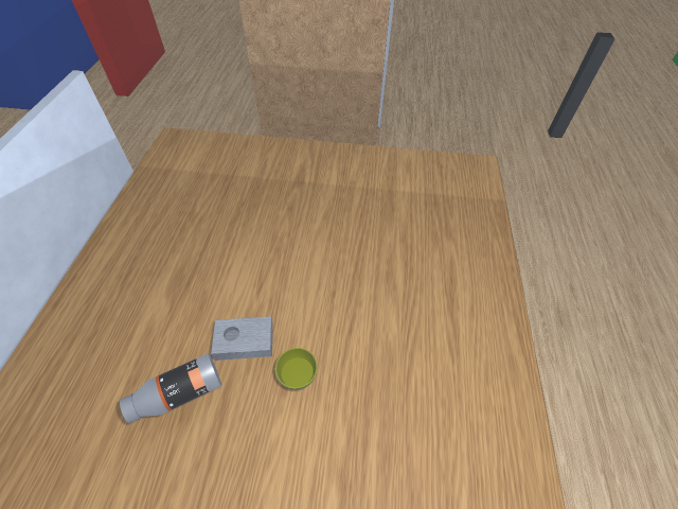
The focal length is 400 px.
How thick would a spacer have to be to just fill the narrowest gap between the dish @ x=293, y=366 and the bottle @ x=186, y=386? 6.7 centimetres
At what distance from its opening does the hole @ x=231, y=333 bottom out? 1.0 centimetres
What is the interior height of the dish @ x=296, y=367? 1.7 centimetres
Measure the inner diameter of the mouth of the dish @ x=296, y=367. 5.0 centimetres
